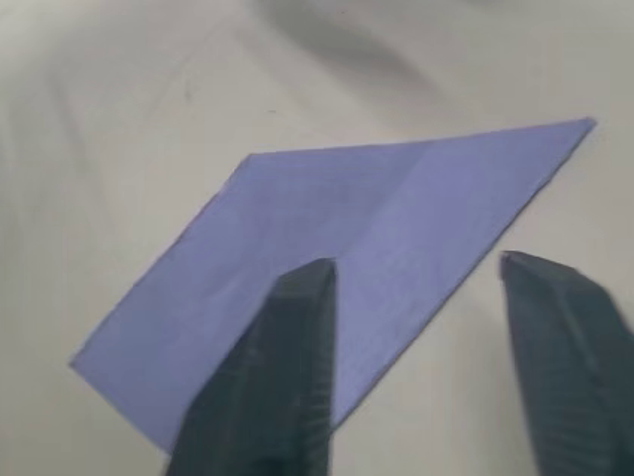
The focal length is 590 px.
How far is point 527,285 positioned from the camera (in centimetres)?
8.5

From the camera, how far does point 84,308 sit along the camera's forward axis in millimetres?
203

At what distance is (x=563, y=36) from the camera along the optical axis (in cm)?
14.9

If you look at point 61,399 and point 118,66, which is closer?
point 61,399

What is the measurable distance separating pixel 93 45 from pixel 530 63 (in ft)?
0.699

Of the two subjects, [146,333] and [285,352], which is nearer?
[285,352]

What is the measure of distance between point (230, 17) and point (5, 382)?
0.508 ft

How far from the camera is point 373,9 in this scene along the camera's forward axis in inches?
7.62

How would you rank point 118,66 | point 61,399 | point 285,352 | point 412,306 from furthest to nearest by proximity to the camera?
point 118,66 > point 61,399 > point 412,306 > point 285,352

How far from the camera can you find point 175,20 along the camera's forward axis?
25.5cm

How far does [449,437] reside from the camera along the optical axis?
120 millimetres

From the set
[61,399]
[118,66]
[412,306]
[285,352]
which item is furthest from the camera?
[118,66]

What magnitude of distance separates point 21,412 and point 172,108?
0.381ft

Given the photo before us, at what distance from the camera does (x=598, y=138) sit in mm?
132

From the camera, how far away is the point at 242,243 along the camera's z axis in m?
0.180

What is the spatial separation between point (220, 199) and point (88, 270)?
0.180 ft

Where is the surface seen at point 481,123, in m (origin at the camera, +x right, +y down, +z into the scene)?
(0.044, -0.031, 0.152)

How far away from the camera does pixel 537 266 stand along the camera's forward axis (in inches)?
3.42

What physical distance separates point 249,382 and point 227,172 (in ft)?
0.449

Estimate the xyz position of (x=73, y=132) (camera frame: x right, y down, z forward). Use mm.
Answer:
(-103, -45, 257)

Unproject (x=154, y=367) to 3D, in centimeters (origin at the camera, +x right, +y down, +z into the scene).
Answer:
(-4.7, 3.7, 17.7)

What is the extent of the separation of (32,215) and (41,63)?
10.3 cm
